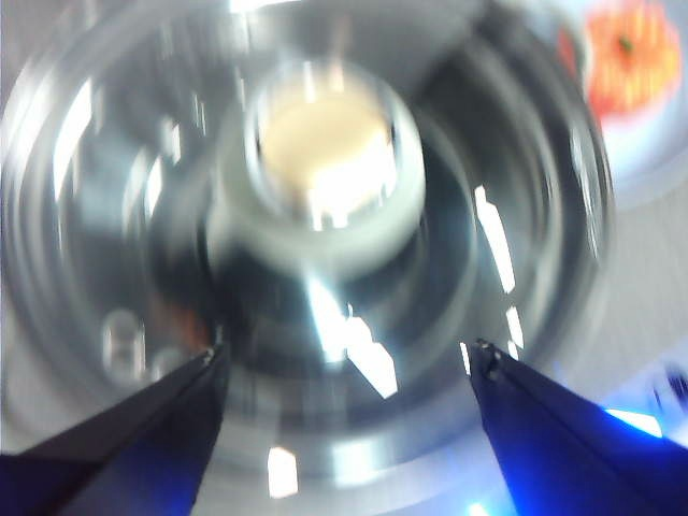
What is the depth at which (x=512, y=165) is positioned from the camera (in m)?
0.237

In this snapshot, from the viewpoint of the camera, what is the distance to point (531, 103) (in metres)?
0.222

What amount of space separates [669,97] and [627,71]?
0.268 ft

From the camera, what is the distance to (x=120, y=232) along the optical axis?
22.4 centimetres

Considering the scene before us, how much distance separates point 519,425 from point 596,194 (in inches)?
6.10

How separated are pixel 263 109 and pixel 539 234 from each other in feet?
0.473

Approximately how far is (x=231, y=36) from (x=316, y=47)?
1.65 inches

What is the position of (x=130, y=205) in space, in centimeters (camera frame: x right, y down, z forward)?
(-10.3, -2.5, 22.9)

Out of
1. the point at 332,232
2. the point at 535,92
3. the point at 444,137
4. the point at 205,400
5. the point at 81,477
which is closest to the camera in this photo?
the point at 81,477

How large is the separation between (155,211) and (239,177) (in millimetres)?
103

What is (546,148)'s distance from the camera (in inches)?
8.54

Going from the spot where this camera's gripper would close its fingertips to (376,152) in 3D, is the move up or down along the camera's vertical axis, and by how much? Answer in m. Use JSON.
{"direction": "up", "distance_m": 0.058}

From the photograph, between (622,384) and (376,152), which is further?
(622,384)

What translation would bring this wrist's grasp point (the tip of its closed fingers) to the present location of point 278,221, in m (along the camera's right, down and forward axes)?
(-0.024, -0.039, 0.025)

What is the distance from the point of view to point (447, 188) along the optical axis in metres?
0.279

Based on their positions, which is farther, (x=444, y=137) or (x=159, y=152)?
(x=444, y=137)

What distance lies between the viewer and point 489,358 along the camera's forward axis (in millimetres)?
96

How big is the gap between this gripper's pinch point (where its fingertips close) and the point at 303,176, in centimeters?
5.3

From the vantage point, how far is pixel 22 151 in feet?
0.624

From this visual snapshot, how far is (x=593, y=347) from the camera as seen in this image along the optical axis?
1.114 feet

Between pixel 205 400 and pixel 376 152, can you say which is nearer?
pixel 205 400

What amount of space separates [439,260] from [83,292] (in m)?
0.176

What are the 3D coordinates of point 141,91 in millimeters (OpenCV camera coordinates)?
(-93, -74, 217)

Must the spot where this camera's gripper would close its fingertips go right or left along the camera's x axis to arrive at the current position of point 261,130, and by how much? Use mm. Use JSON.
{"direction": "left", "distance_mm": 26}

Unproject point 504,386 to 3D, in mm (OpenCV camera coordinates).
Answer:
(28, 23, 89)

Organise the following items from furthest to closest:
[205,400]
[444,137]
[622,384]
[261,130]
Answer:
[622,384], [444,137], [261,130], [205,400]

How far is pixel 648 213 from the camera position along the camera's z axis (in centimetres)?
35.2
